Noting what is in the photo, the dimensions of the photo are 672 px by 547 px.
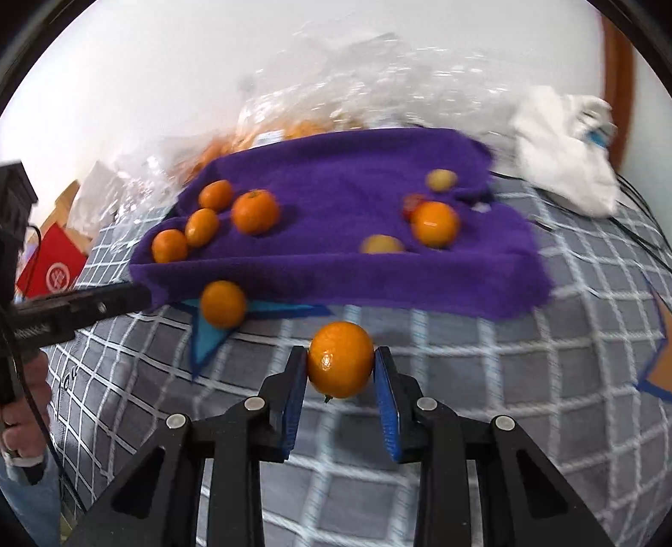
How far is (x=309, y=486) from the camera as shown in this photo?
10.0 centimetres

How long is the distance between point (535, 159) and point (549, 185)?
0.03m

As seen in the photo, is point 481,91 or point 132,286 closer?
point 132,286

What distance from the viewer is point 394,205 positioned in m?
0.22

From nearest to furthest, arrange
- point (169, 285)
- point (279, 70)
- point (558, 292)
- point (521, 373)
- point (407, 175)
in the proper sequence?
point (521, 373) → point (558, 292) → point (169, 285) → point (407, 175) → point (279, 70)

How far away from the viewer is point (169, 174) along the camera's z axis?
0.34 meters

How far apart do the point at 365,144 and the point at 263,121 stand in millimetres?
204

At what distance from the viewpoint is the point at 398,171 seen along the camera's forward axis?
0.26 m

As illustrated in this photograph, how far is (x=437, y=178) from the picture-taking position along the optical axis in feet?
0.70

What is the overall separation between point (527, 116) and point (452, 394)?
319 millimetres

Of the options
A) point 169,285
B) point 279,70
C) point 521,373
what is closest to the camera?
point 521,373

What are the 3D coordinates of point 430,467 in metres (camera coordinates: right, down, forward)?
(0.023, 0.047, 0.049)

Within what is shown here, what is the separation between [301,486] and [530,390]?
0.13 m

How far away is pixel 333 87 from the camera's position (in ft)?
1.10

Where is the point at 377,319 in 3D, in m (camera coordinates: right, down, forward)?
(0.026, 0.029, 0.161)

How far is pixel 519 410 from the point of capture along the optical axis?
0.10 m

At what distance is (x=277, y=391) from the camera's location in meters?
0.08

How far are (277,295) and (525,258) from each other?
0.523 ft

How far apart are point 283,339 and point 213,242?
5.47 inches

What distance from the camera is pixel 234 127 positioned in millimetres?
386

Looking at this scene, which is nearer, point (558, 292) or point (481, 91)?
point (558, 292)

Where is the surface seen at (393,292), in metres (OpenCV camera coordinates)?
(0.034, 0.011, 0.155)

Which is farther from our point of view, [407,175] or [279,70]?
[279,70]
